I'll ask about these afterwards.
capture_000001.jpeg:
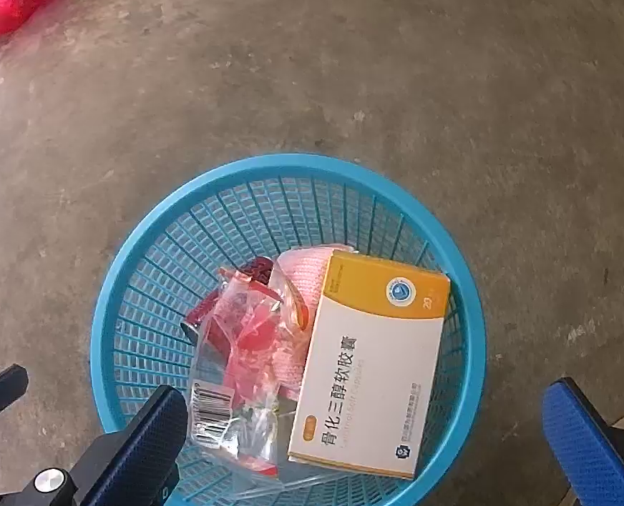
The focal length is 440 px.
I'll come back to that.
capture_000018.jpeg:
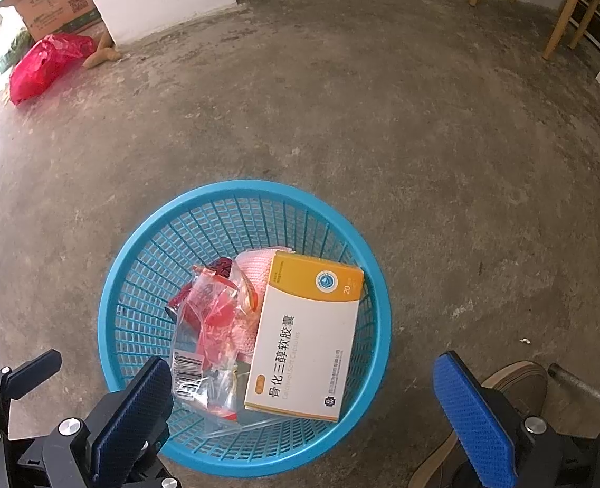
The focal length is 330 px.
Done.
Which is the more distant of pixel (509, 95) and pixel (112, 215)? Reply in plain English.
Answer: Pixel (509, 95) is deeper.
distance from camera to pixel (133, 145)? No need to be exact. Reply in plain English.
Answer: Approximately 24 inches.
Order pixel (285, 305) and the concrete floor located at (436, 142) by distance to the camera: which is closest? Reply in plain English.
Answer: Pixel (285, 305) is closer to the camera.
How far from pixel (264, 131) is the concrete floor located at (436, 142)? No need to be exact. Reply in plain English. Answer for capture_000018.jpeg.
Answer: They're about 13 inches apart.
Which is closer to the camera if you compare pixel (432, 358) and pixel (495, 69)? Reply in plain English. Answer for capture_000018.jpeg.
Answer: Pixel (432, 358), I think.
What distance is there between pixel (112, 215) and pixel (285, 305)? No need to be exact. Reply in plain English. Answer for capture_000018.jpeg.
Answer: ~19 inches
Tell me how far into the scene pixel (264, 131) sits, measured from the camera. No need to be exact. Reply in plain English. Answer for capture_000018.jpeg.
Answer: Depth: 24 inches.
